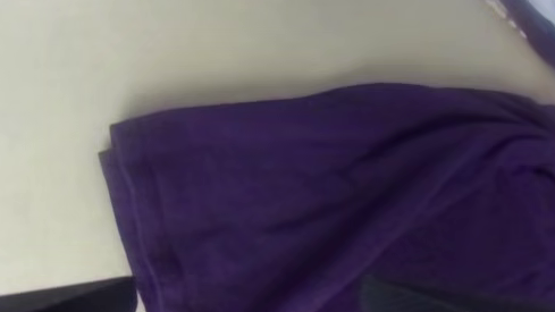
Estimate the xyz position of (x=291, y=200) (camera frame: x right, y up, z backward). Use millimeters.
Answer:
(9, -28, -252)

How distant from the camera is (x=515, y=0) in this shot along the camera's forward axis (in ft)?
1.749

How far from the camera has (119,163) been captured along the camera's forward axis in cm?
21.8

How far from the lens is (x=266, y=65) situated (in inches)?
12.34

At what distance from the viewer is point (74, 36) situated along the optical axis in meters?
0.265

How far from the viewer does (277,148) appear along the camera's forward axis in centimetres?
26.5

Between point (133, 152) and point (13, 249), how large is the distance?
94mm

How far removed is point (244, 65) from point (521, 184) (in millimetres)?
300

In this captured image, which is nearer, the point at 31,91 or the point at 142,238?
the point at 142,238

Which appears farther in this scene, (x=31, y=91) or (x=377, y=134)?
(x=377, y=134)

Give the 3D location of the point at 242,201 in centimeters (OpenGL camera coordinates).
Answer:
(-2.2, -2.8, -23.9)

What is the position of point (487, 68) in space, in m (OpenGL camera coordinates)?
(0.278, 0.120, -0.457)

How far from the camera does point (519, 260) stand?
0.312 m

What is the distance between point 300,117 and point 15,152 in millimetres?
197

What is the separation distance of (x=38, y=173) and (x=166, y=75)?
0.381ft

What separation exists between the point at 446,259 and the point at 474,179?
0.235 ft

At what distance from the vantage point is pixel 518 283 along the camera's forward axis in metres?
0.301

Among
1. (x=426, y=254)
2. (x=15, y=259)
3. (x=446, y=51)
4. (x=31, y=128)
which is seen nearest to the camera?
(x=15, y=259)

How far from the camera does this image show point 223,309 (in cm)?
19.8

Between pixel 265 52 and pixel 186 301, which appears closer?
pixel 186 301

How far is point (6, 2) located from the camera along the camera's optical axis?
25.9 centimetres

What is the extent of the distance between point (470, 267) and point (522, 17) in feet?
1.625

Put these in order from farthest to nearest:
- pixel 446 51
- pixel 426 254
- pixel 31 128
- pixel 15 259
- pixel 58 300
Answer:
pixel 446 51, pixel 426 254, pixel 31 128, pixel 15 259, pixel 58 300
